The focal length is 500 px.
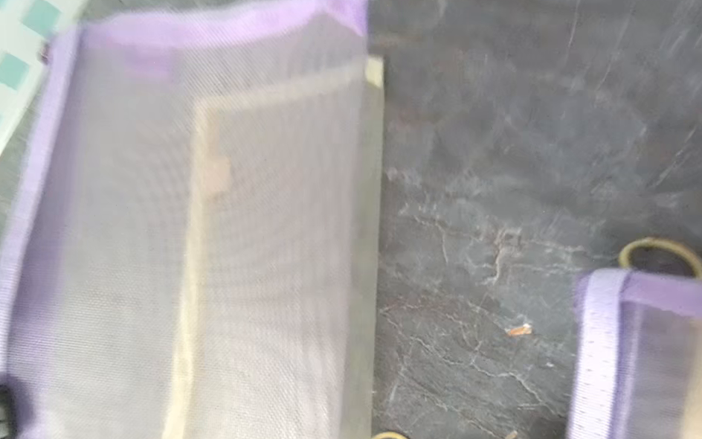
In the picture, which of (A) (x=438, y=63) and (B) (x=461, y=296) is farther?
(A) (x=438, y=63)

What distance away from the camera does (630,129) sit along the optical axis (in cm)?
22.9

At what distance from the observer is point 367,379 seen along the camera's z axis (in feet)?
0.783

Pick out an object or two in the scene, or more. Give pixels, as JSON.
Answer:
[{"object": "pouch", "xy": [190, 260]}]

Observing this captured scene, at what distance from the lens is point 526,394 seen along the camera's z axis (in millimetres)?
217

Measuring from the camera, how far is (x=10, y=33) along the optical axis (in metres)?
0.425

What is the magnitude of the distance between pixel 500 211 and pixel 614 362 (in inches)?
2.78

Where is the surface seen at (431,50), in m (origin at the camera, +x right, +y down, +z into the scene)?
(0.034, -0.074, 0.267)

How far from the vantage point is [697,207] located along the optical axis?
215mm

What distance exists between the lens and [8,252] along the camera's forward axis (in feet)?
0.479

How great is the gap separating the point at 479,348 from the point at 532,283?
0.032m

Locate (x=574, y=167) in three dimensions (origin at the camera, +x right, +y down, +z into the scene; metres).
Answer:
(0.084, -0.018, 0.232)

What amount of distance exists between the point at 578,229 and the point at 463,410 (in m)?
0.081

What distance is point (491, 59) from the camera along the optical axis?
25.5 centimetres

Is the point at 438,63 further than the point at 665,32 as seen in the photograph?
Yes

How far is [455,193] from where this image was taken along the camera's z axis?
0.808ft

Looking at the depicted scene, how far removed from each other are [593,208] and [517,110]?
0.050 m
